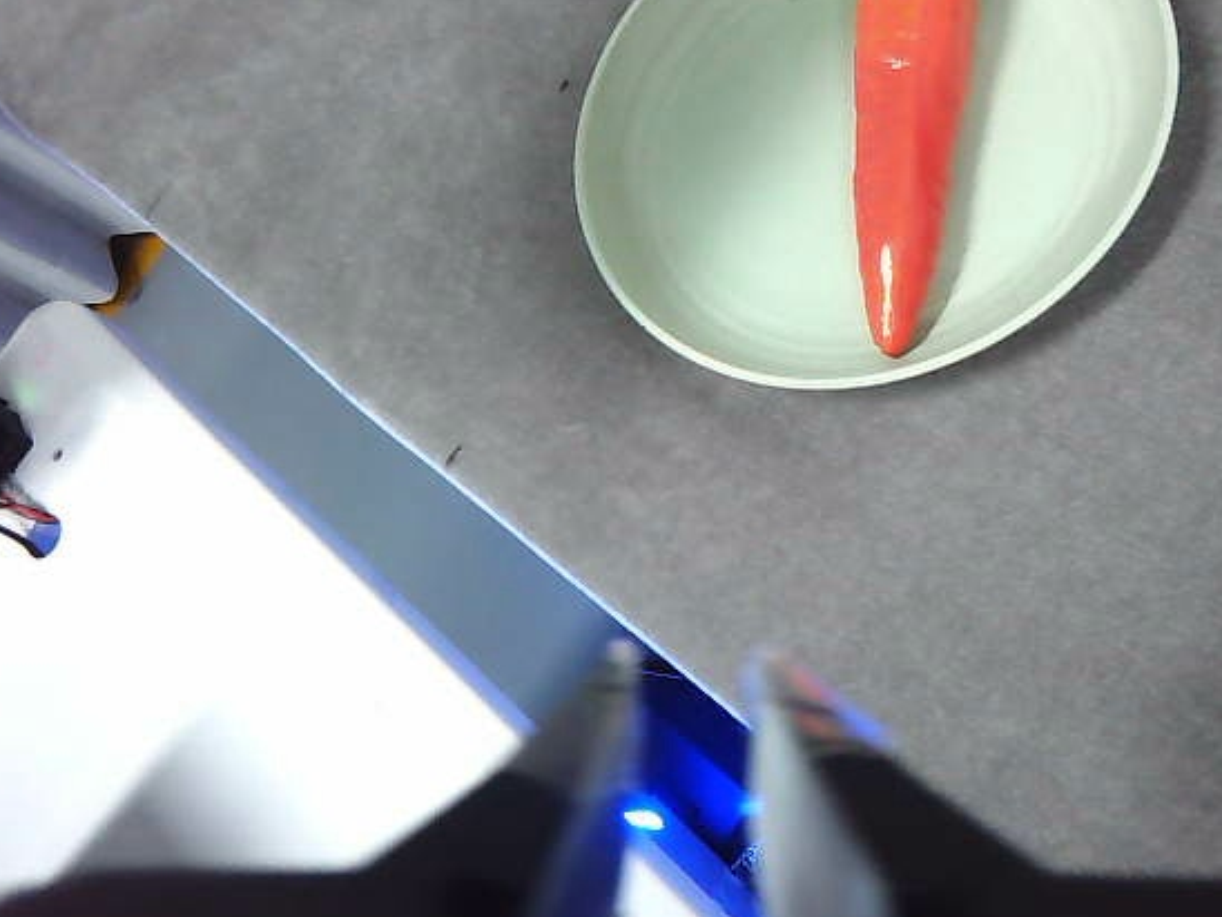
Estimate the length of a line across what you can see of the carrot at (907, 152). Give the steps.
Actual size ≈ 3.1 cm
Edge pixels: (857, 149), (953, 155)
Size in the image = √((953 - 857)² + (155 - 149)²) = 96 px
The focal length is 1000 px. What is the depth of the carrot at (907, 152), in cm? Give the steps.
Distance from the camera = focal length · actual size / size in the image = 1000 · 3.1 / 96 = 32.3 cm
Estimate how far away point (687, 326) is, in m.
0.354
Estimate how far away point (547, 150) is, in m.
0.408
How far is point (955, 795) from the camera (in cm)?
29.4
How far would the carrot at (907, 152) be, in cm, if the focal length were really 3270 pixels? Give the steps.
Distance from the camera = focal length · actual size / size in the image = 3270 · 3.1 / 96 = 105.6 cm
